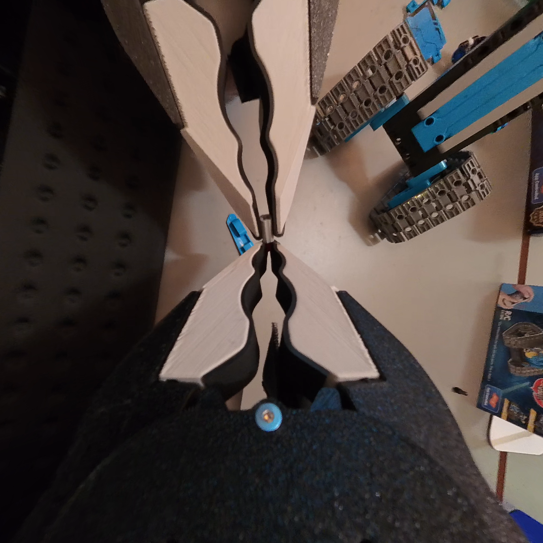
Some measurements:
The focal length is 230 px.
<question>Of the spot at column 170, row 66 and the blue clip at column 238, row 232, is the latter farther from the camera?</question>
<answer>yes</answer>
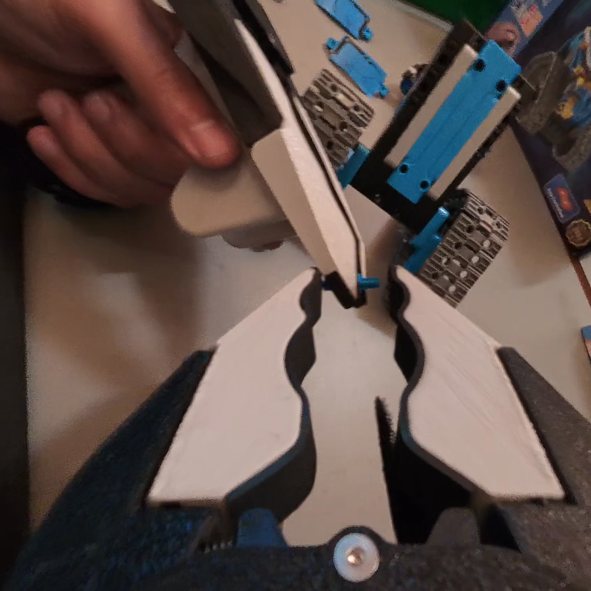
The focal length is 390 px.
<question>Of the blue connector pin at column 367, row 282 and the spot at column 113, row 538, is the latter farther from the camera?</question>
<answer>no</answer>
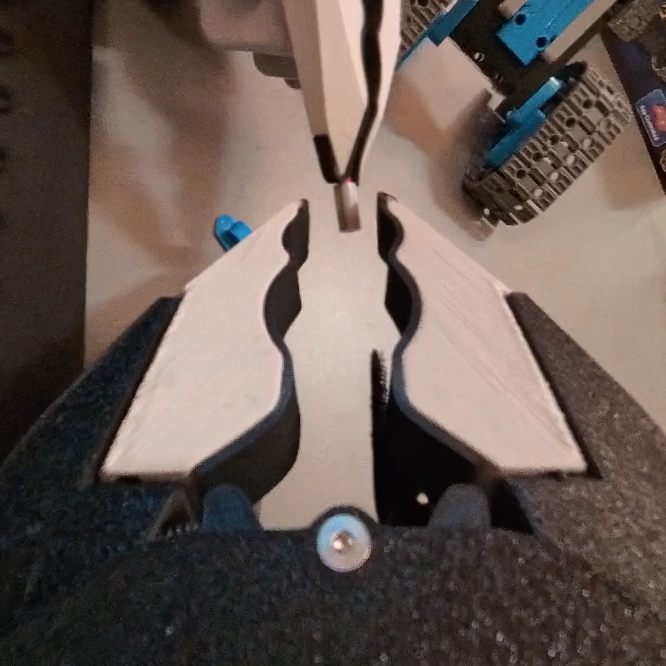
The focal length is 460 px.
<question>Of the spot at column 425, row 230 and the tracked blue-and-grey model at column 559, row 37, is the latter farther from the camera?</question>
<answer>yes</answer>
